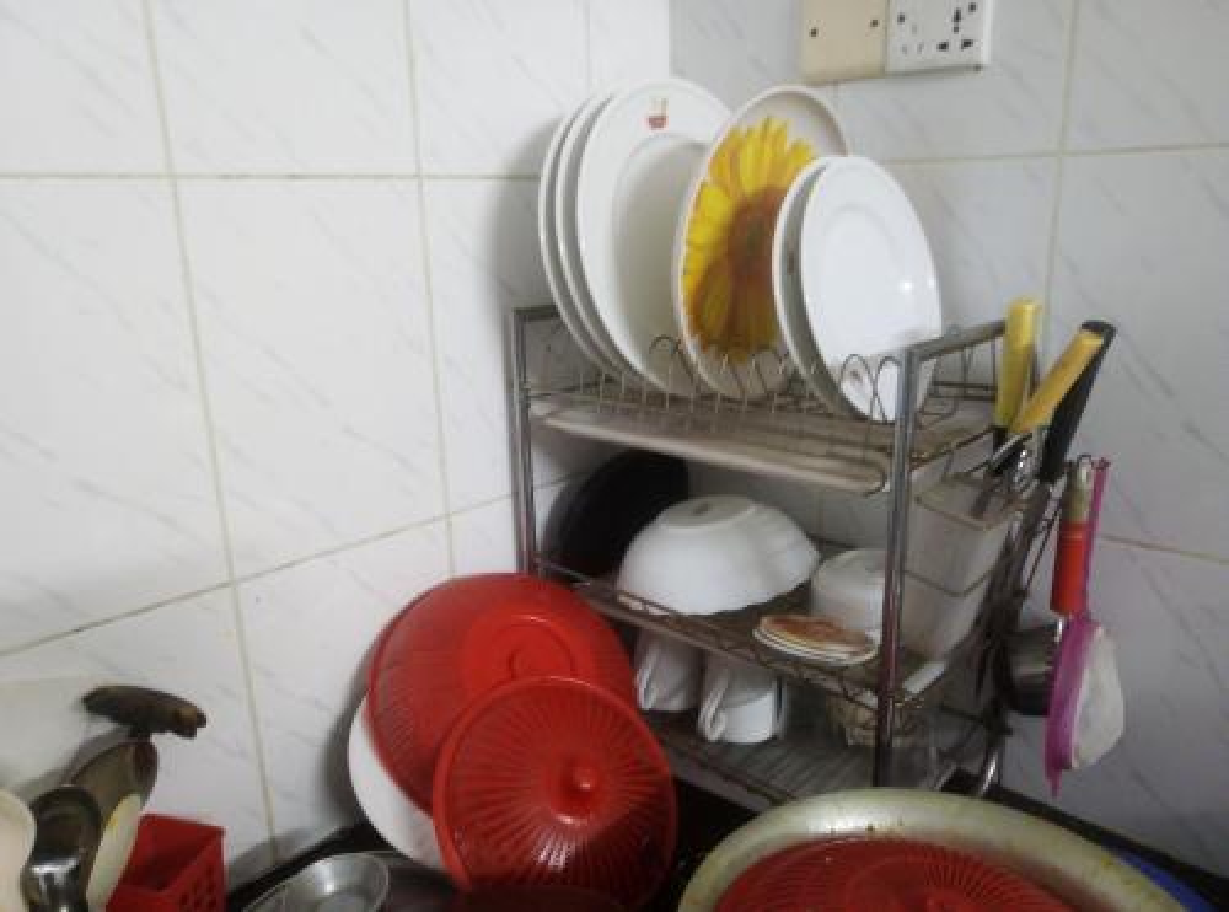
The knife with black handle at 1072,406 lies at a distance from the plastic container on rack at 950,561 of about 0.16 m.
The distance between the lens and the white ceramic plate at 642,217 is 1.07 m.
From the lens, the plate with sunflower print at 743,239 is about 1.03 m away.
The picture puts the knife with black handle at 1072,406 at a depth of 0.94 m.
